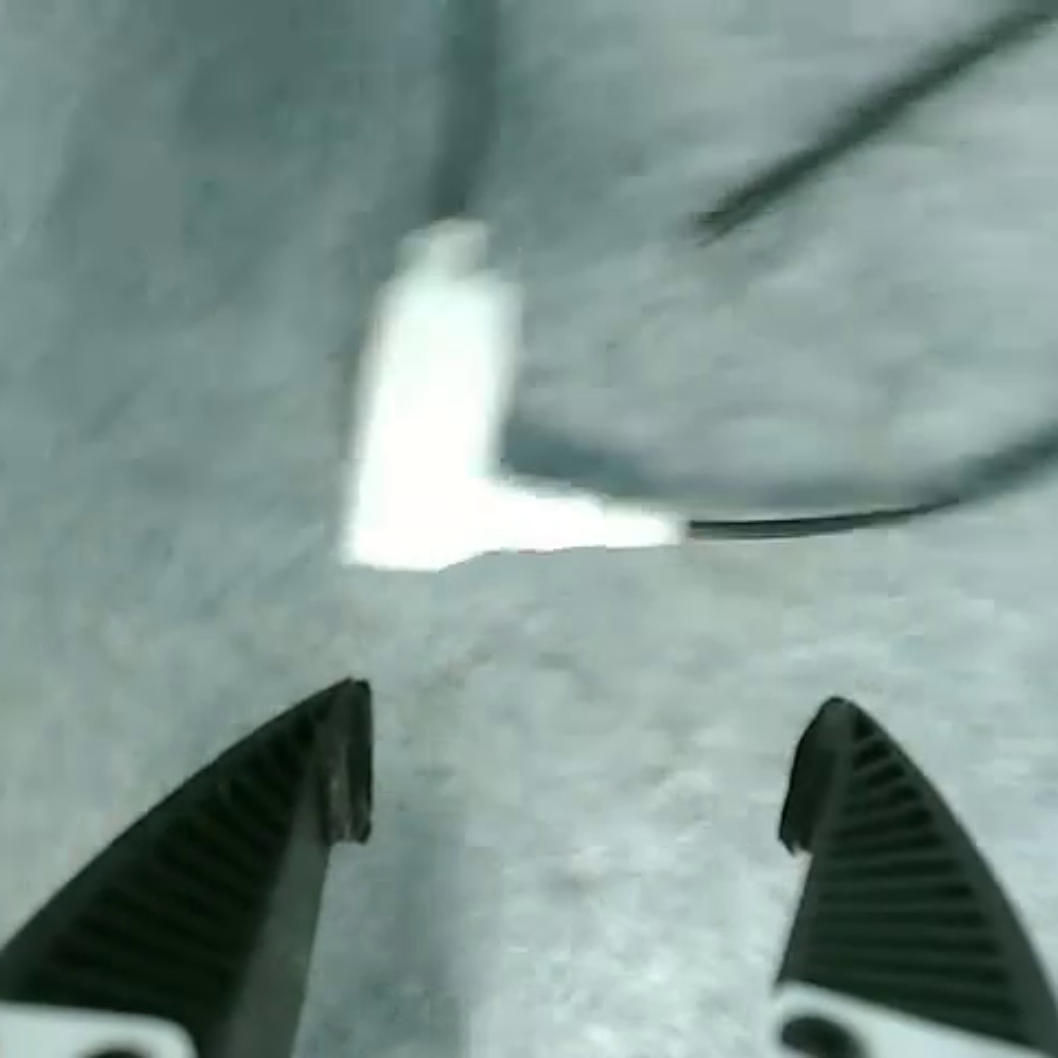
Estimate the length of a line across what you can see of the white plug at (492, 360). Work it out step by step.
Real span ≈ 6.2 cm
Opposite edges: (477, 224), (513, 549)
Span in pixels = √((513 − 477)² + (549 − 224)²) = 327 px
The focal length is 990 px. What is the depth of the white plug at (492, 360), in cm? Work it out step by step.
Distance = focal length × real span / span in pixels = 990 × 6.2 / 327 = 18.8 cm
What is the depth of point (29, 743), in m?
0.20
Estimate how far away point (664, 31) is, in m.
0.18
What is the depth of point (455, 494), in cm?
19.4
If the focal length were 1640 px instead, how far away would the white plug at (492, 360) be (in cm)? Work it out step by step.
Distance = focal length × real span / span in pixels = 1640 × 6.2 / 327 = 31.1 cm
